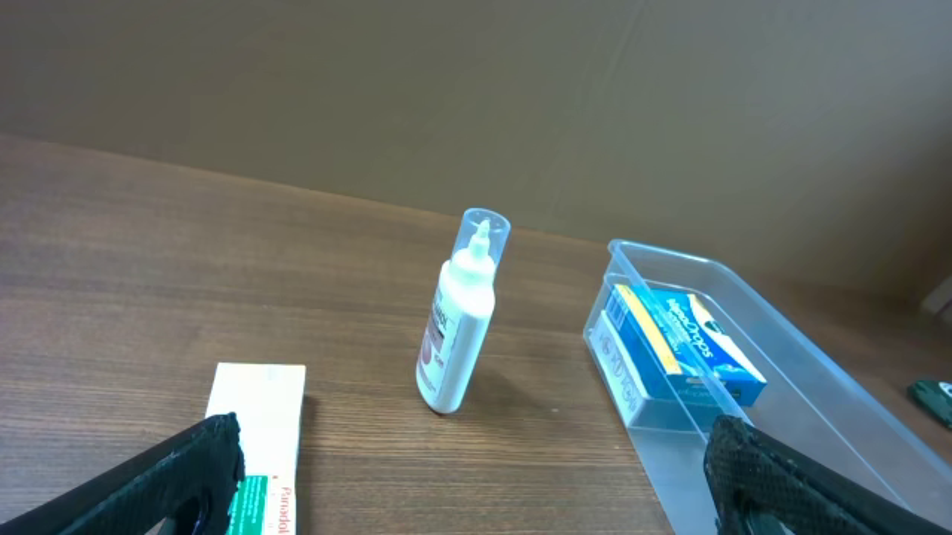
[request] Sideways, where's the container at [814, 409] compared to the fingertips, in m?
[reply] Right 0.245 metres.
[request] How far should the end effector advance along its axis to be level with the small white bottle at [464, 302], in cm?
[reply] 17.9 centimetres.
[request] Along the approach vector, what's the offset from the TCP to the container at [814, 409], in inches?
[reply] 7.8 inches.
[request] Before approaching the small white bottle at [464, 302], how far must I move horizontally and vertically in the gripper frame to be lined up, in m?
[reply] Left 0.007 metres, then down 0.072 metres.
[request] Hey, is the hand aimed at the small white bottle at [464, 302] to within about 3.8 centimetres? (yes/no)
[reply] No.
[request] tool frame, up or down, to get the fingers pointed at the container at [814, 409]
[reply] Down.
